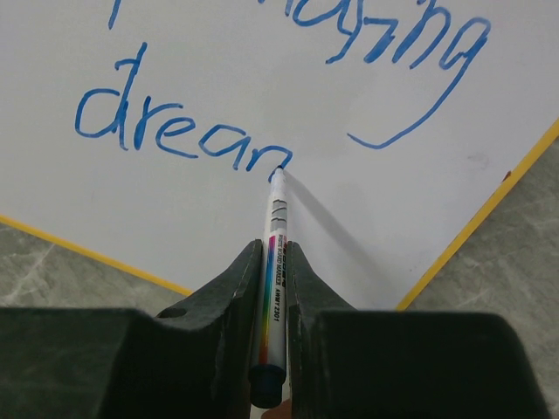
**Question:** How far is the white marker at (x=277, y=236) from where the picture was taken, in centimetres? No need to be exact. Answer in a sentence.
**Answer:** The distance from the camera to the white marker at (x=277, y=236) is 14 centimetres.

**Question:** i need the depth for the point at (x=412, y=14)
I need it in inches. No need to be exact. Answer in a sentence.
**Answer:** The camera is separated from the point at (x=412, y=14) by 6 inches.

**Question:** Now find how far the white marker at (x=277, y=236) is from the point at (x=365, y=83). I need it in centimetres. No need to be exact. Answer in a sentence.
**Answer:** The real-world distance between the point at (x=365, y=83) and the white marker at (x=277, y=236) is approximately 10 centimetres.

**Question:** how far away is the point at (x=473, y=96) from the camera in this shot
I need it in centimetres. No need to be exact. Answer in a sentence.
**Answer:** The point at (x=473, y=96) has a depth from the camera of 18 centimetres.

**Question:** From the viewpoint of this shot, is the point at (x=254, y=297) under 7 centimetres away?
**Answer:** nope

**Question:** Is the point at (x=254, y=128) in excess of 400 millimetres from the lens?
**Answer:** nope

